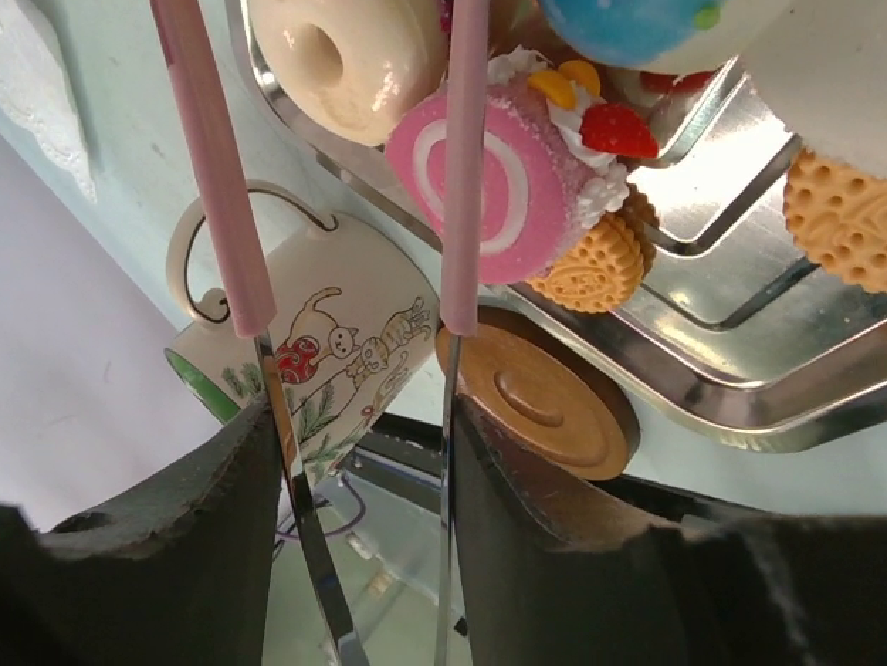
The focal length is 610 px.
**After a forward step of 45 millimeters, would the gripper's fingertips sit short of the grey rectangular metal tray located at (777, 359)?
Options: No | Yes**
No

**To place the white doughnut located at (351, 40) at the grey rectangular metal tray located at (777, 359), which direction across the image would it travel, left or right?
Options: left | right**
right

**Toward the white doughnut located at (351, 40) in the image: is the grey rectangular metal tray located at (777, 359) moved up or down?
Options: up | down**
up

